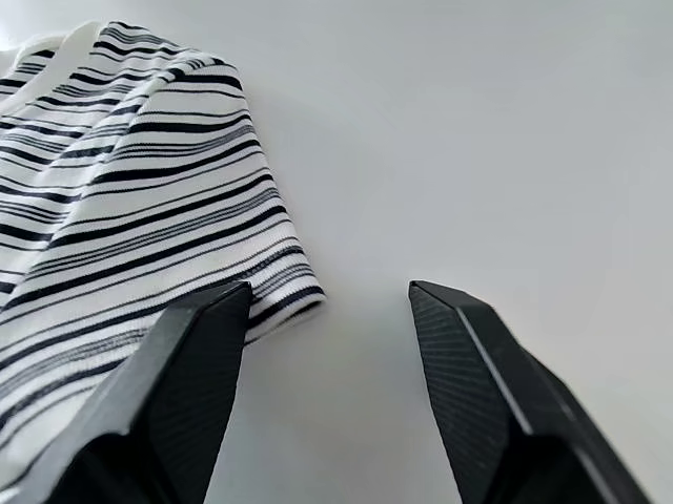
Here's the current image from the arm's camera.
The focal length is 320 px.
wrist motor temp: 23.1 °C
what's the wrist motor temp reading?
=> 23.1 °C
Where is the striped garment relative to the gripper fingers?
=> It lies on the pale surface, next to and partly behind the left finger.
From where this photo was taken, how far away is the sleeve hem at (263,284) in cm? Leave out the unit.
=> 10.2
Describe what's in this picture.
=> A black two-finger gripper is open over a plain pale surface, with a black-and-white striped shirt on the left.
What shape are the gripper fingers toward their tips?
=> Tapered, wedge-like
